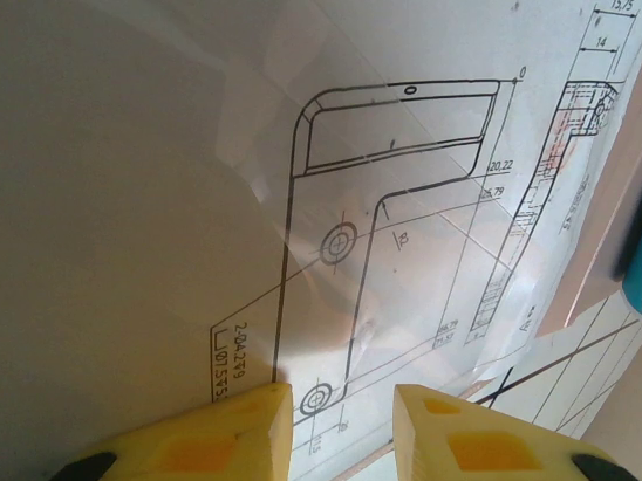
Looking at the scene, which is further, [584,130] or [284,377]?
[584,130]

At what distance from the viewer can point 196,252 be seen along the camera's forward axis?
0.064 m

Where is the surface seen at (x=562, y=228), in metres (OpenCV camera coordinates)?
(0.078, -0.004, 0.146)

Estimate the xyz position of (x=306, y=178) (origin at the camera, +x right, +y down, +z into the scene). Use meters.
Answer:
(-0.002, -0.009, 0.070)

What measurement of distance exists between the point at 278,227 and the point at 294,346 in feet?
0.090

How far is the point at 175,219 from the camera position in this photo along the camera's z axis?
0.060 m

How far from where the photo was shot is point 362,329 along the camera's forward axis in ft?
0.325

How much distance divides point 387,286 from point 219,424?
43 mm

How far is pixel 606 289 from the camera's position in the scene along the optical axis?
0.224 m

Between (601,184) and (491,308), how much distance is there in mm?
57

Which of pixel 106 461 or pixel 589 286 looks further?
pixel 589 286

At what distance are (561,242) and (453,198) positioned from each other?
0.074 metres

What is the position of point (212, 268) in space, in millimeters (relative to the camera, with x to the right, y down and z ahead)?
(-16, 4, 67)

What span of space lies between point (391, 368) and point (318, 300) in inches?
1.61

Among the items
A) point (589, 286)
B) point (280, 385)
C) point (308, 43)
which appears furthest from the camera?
point (589, 286)

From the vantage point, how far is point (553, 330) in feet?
0.656

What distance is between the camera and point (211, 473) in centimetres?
6.1

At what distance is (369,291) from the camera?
0.309ft

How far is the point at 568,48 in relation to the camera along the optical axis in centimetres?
9.9

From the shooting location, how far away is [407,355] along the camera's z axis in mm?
117

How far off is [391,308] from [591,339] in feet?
0.787

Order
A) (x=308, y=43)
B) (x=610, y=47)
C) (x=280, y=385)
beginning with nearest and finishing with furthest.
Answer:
(x=308, y=43) < (x=280, y=385) < (x=610, y=47)
